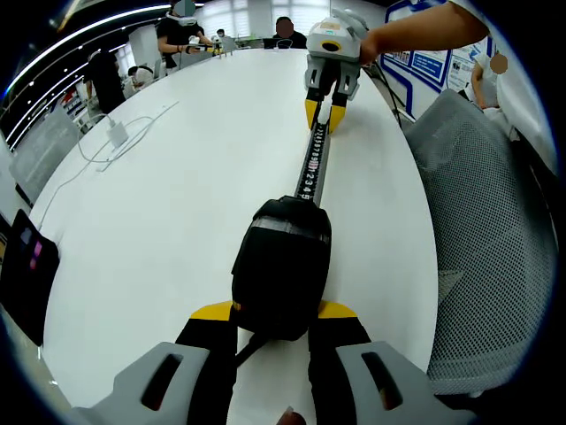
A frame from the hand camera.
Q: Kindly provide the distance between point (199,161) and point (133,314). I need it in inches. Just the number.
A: 8
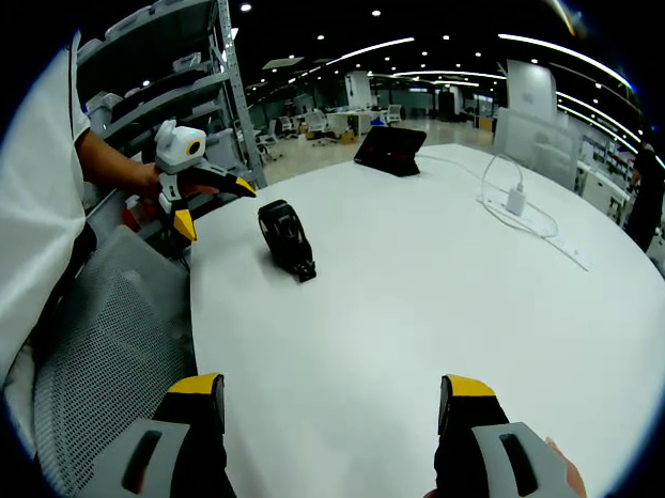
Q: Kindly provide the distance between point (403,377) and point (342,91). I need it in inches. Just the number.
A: 258
